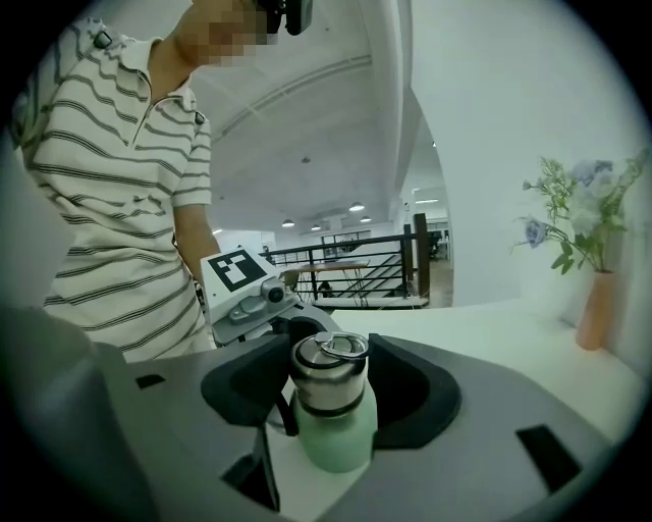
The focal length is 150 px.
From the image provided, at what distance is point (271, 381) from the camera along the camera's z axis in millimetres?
69

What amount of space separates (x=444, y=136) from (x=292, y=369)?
44.08 inches

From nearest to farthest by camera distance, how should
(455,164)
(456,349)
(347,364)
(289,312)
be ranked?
(347,364) → (289,312) → (456,349) → (455,164)

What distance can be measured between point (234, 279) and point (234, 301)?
22 millimetres

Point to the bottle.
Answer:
[337, 433]

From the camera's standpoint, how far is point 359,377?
7.8cm

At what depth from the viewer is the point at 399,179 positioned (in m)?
2.65

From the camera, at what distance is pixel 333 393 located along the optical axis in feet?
0.24

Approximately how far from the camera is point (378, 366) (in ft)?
0.24

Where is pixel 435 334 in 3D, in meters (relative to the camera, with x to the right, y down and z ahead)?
(0.223, 0.152, 0.261)

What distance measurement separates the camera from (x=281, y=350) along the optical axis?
81 millimetres

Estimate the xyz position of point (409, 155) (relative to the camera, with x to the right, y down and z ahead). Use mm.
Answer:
(1156, -1497, 1775)

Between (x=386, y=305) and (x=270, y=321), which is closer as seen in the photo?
(x=270, y=321)

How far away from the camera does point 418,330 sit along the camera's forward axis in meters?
0.29

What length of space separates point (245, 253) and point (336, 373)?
165 millimetres

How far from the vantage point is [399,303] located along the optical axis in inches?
76.15

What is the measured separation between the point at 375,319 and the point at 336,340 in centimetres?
31.8

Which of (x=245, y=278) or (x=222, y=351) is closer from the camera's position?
(x=222, y=351)
